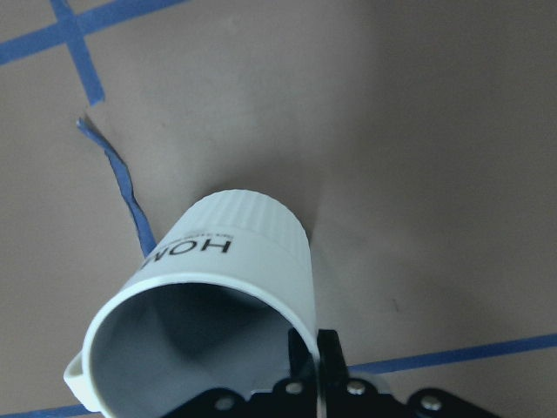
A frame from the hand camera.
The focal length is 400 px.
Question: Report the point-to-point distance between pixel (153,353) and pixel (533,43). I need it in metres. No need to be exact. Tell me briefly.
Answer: It's about 0.23 m.

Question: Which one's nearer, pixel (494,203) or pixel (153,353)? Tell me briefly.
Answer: Pixel (153,353) is the nearer one.

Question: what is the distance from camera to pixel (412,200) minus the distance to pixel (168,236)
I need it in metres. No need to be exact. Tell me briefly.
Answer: Around 0.06 m deeper.

